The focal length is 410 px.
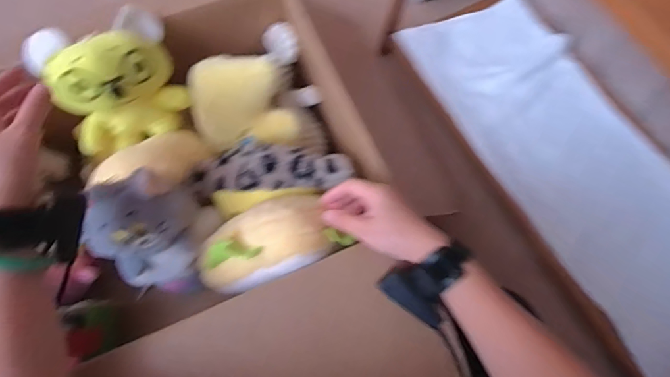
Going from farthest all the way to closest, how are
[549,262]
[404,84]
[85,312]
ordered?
[404,84], [549,262], [85,312]

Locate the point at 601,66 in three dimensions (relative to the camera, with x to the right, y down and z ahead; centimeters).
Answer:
(50.9, -23.3, 79.0)

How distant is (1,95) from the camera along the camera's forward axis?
406 millimetres

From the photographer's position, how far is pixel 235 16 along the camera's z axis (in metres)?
0.629

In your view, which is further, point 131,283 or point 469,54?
point 469,54

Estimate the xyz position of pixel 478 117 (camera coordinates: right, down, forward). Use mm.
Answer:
(268, -132, 774)

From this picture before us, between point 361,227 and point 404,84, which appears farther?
point 404,84

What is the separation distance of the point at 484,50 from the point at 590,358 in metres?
0.577

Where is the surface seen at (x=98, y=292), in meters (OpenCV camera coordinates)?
(-0.354, 0.155, 0.619)

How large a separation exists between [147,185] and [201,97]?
0.186m

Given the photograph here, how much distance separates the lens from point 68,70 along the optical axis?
521mm

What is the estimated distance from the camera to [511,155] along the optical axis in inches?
29.42

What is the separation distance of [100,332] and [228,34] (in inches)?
18.66

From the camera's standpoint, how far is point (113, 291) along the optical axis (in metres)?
0.633

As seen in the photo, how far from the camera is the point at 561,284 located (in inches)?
25.78

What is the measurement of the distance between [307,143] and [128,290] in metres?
0.370

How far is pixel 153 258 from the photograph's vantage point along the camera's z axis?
55.0 centimetres

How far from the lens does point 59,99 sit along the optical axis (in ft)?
1.772

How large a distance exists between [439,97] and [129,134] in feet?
1.772

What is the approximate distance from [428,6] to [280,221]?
0.697 m

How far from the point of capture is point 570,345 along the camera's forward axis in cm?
65.0

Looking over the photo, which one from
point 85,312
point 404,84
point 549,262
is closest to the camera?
point 85,312

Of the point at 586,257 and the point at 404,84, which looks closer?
the point at 586,257
